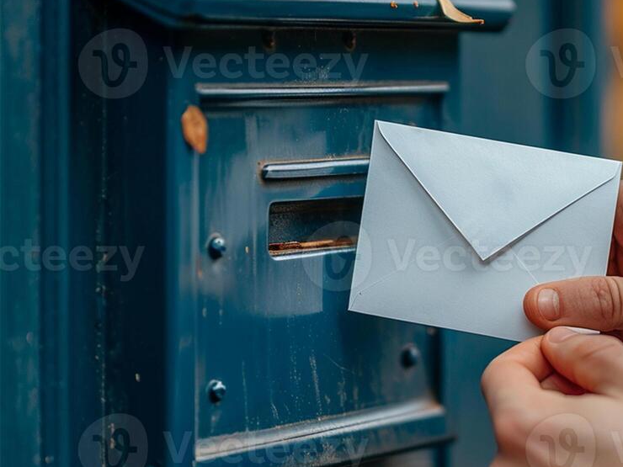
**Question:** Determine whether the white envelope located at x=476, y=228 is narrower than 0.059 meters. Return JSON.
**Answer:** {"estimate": false}

